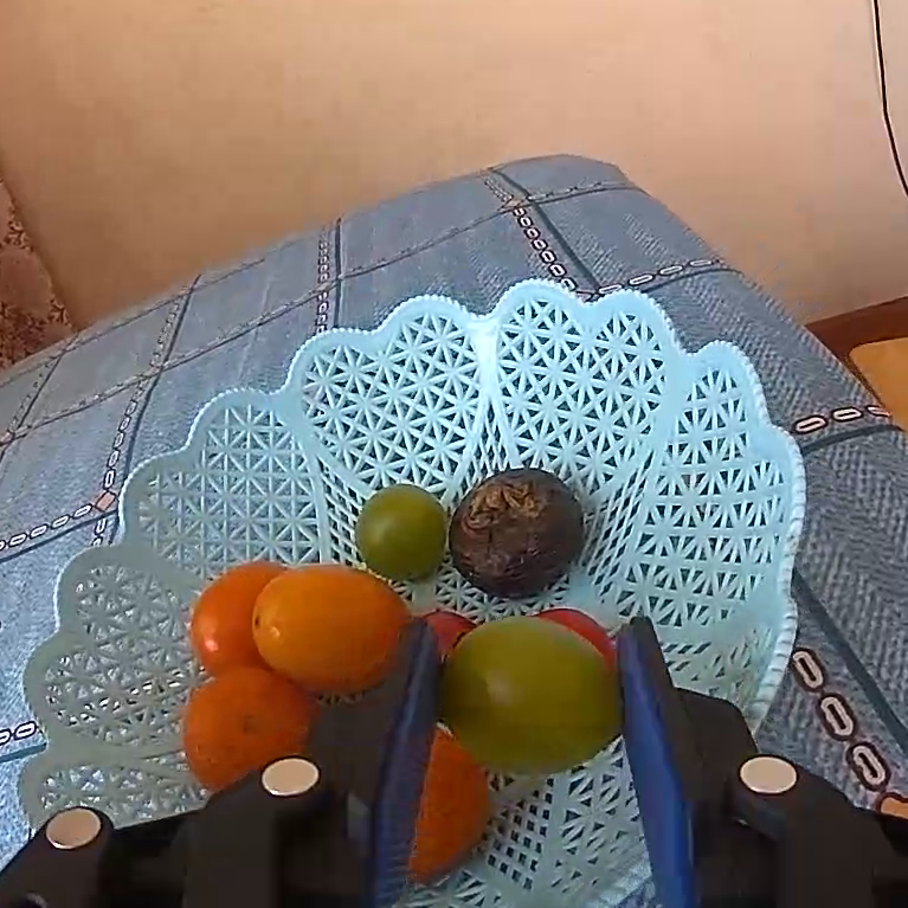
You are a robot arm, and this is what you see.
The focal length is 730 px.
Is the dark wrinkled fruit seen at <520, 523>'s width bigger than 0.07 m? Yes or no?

no

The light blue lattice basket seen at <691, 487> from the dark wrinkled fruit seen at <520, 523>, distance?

~0.047 m

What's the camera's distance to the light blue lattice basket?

~0.186 m

